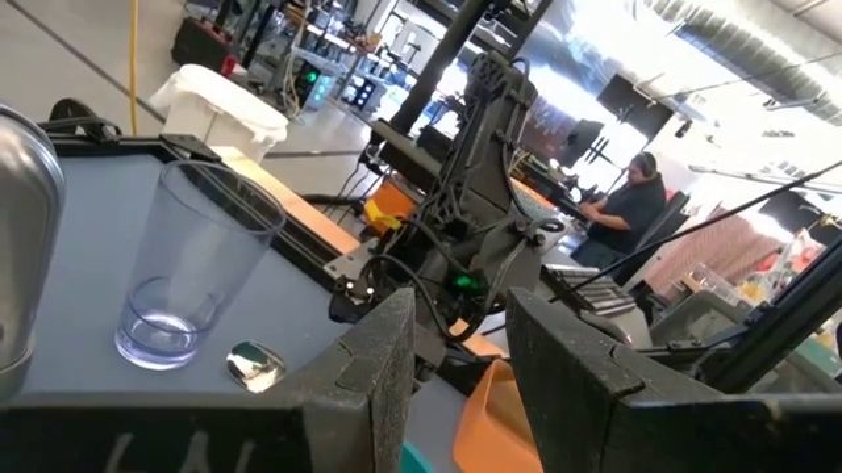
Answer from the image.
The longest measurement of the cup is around 16.2cm.
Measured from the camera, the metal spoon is 38.6cm away.
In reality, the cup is 7.4cm wide.
